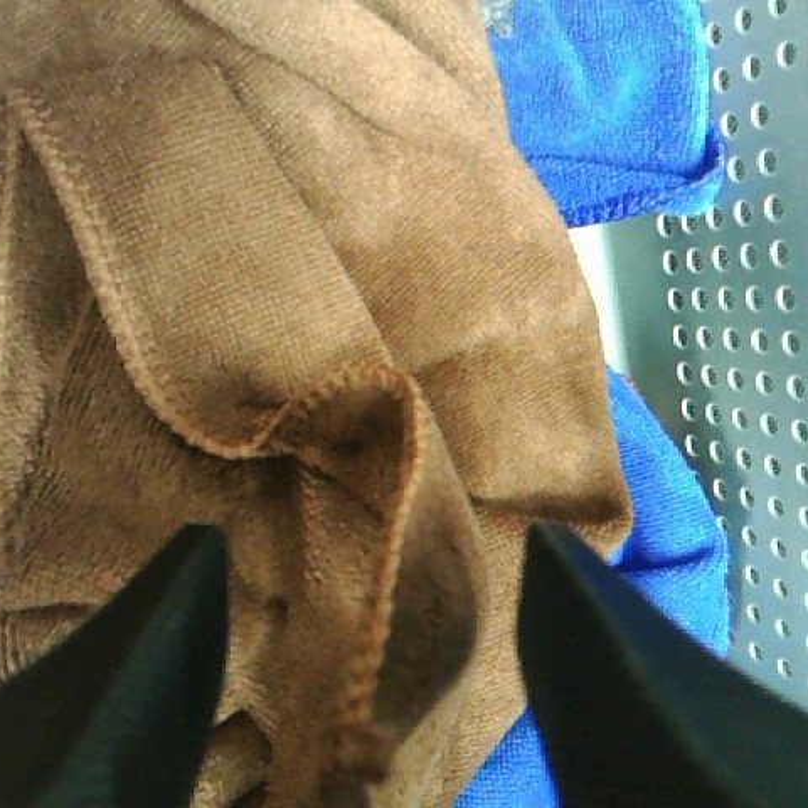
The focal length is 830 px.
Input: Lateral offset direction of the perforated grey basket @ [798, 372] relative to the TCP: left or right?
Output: right
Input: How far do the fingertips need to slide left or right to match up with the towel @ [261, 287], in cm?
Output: 1.8 to the left
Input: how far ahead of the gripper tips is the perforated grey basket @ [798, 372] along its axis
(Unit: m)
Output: 0.071
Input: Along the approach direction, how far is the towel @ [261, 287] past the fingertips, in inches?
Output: 1.4
